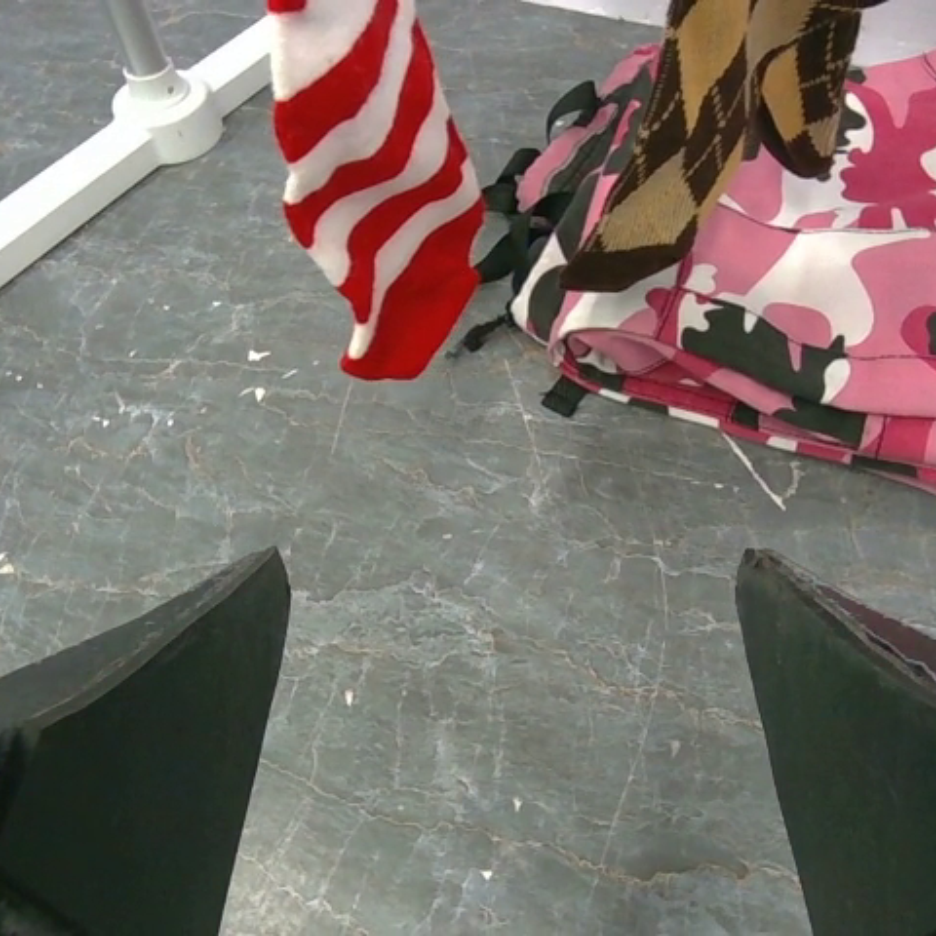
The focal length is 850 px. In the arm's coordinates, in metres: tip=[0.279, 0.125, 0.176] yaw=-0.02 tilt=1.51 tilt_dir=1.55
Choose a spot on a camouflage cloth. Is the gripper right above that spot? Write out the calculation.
Camouflage cloth: pixel (923, 320)
Where the gripper would land: (543, 810)
Gap right in the image ~ 0.164 m
Gap up in the image ~ 0.181 m
Image right, in the arm's axes = (cos(yaw), sin(yaw)) = (cos(-0.02), sin(-0.02)) = (1.000, -0.020)
Image up, in the arm's axes = (-sin(yaw), cos(yaw)) = (0.020, 1.000)
Move = gap right * image right + gap up * image up = 0.164 * (1.000, -0.020) + 0.181 * (0.020, 1.000) = (0.168, 0.178) m
Target = tip + move = (0.279, 0.125) + (0.168, 0.178) = (0.447, 0.303) m
Distance to move = sqrt(0.168**2 + 0.178**2) = 0.245 m
Lined up (within 0.02 m)? 0.245 >= 0.02, so no
